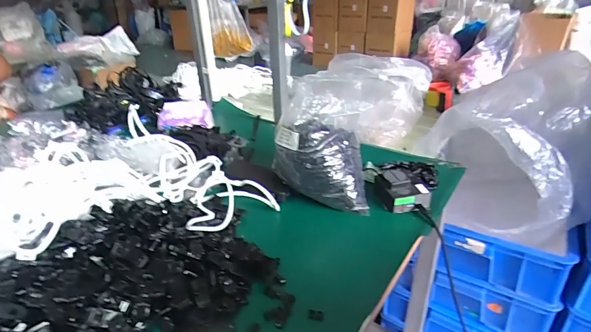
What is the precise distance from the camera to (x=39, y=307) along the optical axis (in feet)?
1.415

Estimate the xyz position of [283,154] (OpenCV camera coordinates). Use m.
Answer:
(-0.022, -0.021, 0.617)

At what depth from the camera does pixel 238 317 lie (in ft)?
1.448

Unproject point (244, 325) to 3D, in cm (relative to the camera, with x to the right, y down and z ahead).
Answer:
(-6.2, 19.1, 43.5)

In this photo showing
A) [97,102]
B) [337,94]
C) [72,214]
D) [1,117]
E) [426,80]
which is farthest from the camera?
[1,117]

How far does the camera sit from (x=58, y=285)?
0.466 m

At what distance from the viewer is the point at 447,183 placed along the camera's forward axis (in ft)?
2.300

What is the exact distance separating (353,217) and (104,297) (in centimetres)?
39.3

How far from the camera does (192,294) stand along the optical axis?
1.449ft

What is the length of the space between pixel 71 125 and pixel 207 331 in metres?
0.749

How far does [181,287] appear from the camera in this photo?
0.444 m

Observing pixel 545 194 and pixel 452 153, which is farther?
pixel 452 153

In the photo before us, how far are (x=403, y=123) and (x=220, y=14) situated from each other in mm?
630

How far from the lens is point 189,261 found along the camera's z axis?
18.77 inches

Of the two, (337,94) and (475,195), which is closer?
(337,94)

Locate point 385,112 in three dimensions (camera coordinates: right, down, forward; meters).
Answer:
(0.256, -0.156, 1.036)

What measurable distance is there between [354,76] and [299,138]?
0.493 feet

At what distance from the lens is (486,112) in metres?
0.806

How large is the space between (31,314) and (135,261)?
127 mm

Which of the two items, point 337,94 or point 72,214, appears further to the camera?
point 337,94

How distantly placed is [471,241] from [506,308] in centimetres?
20.9

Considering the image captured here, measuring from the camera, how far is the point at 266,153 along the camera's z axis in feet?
2.960

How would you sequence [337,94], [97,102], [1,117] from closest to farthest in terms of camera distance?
[337,94], [97,102], [1,117]
